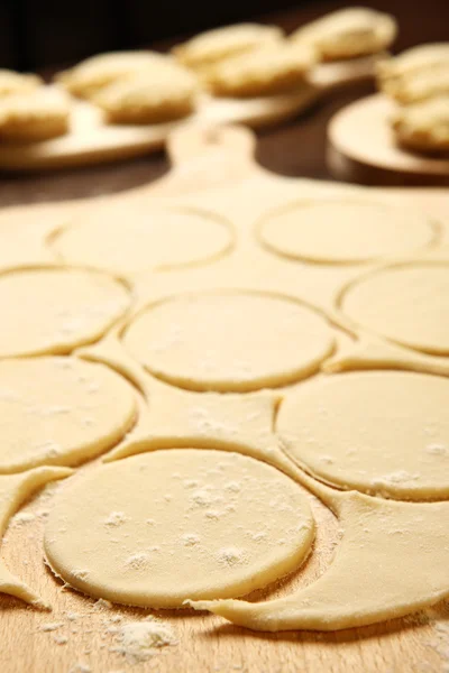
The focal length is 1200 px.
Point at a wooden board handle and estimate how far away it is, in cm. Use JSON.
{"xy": [210, 143], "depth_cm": 65.8}
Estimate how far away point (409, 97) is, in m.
0.687
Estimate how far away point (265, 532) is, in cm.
37.0
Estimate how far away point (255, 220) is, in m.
0.552
